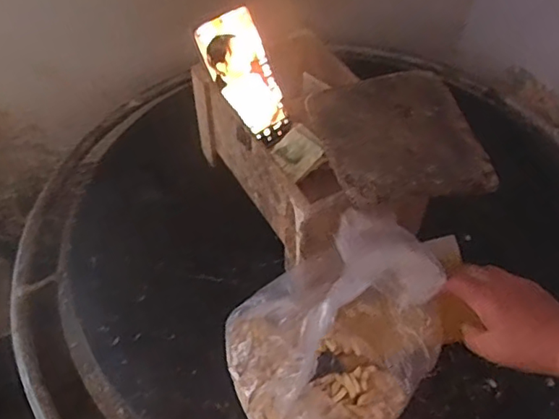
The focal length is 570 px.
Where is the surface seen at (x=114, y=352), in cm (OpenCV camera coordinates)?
(-16.8, 14.7, 57.8)

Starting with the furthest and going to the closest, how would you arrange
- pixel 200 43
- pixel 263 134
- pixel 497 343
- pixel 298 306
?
pixel 263 134
pixel 200 43
pixel 298 306
pixel 497 343

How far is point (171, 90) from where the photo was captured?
85.9cm

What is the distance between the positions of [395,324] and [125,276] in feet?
0.961

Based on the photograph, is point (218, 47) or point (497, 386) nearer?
point (497, 386)

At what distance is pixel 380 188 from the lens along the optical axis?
51.4 centimetres

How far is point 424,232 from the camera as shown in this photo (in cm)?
74.0

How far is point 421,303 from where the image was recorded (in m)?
0.544

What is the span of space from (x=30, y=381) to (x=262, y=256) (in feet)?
0.913

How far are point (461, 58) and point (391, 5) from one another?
0.589 ft

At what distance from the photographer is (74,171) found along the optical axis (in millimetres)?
767

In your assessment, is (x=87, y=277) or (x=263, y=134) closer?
(x=87, y=277)

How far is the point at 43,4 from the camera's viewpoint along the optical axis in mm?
999

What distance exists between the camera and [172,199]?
729mm

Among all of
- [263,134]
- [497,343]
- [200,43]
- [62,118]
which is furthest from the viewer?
[62,118]

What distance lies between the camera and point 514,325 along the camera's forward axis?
48.0 cm

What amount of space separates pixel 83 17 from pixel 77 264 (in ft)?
1.980

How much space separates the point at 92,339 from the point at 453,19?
90.5cm

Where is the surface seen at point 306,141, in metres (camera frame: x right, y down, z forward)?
(0.031, -0.077, 0.637)

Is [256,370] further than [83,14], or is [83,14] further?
[83,14]

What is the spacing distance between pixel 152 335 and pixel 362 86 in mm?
345

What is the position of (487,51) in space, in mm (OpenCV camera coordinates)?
(403, -307, 1101)

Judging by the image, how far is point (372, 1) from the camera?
3.839ft
